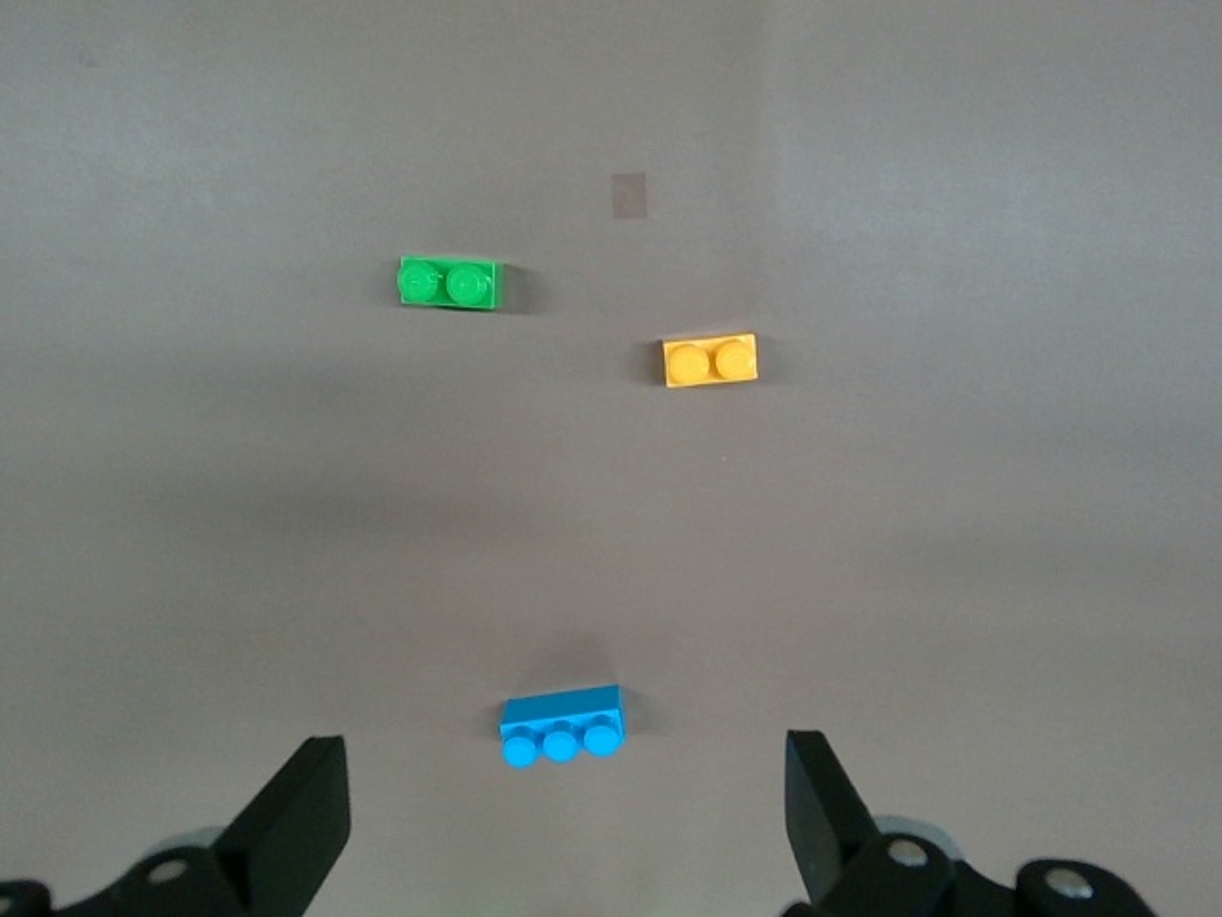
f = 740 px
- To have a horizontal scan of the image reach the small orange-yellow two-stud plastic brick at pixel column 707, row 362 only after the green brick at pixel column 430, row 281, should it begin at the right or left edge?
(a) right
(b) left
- b
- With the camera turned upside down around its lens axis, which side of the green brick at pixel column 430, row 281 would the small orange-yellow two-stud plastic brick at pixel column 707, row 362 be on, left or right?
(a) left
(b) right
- a
